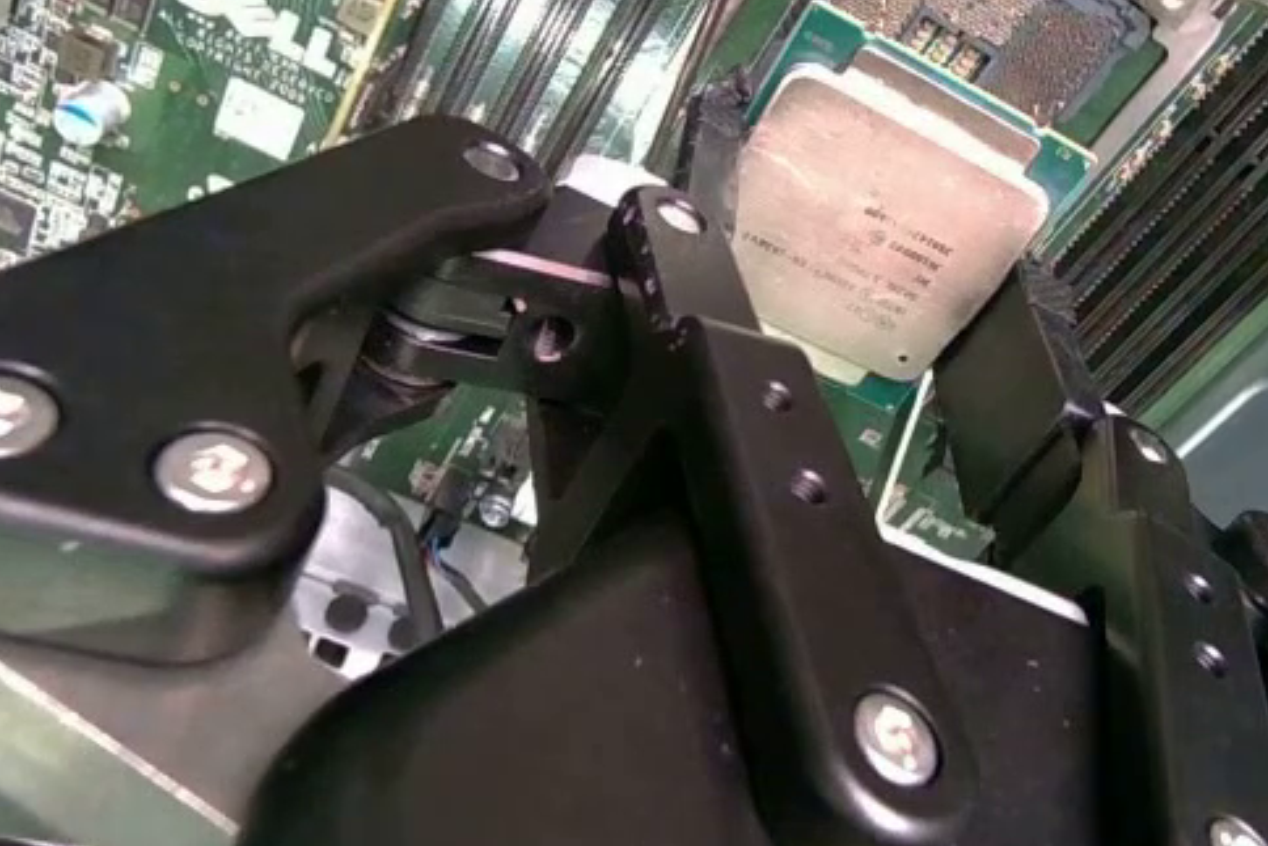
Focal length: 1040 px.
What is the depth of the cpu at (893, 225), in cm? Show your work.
Actual span ≈ 4.2 cm
Endpoints: (746, 142), (996, 284)
Span in the image = √((996 - 746)² + (284 - 142)²) = 288 px
Distance from the camera = focal length × actual span / span in the image = 1040 × 4.2 / 288 = 15.2 cm
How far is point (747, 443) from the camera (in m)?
0.081
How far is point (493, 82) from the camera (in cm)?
17.5
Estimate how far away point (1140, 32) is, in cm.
16.8
